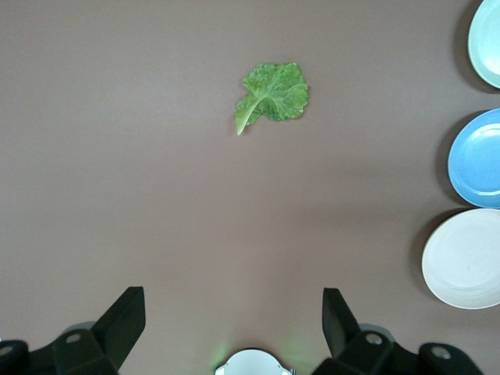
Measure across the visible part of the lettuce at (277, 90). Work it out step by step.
Physical span ≈ 13.7 cm
Opposite edges: (238, 102), (305, 82)
Apparent span = √((305 - 238)² + (102 - 82)²) = 70 px
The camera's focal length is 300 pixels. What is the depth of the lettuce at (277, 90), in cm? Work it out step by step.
Distance = focal length · physical span / apparent span = 300 · 13.7 / 70 = 58.7 cm
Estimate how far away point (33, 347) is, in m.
0.770
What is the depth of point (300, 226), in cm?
66.1
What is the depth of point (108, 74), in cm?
61.9
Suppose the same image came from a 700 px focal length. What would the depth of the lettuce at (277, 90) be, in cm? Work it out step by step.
Distance = focal length · physical span / apparent span = 700 · 13.7 / 70 = 137.0 cm
